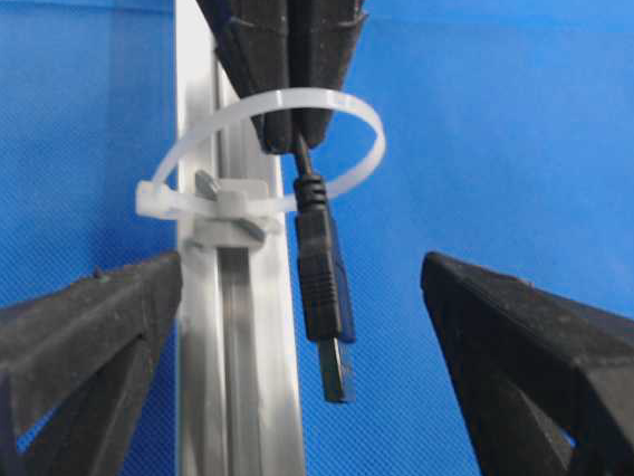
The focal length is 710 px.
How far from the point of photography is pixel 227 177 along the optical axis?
195 millimetres

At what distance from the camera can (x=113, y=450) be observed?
4.75 inches

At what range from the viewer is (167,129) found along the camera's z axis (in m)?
0.222

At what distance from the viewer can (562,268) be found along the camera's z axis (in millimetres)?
230

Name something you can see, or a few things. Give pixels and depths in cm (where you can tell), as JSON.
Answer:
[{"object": "wire", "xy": [323, 270]}, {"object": "silver rail", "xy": [237, 402], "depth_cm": 16.8}]

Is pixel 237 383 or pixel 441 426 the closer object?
pixel 237 383

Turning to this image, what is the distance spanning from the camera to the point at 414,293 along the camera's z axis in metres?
0.215

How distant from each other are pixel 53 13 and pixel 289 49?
4.73 inches

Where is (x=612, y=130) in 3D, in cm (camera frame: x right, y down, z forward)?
(11.0, -4.0, 26.8)

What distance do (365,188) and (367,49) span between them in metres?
0.062

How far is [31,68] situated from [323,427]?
0.142 meters

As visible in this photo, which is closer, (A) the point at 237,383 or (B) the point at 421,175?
(A) the point at 237,383

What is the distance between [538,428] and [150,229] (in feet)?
0.416

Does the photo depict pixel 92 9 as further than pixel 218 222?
Yes

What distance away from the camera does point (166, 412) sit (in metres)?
0.179

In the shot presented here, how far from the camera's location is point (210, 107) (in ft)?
0.676

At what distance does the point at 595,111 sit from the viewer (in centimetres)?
27.2

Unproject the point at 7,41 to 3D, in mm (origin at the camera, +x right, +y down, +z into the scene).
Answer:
(-99, -63, 223)
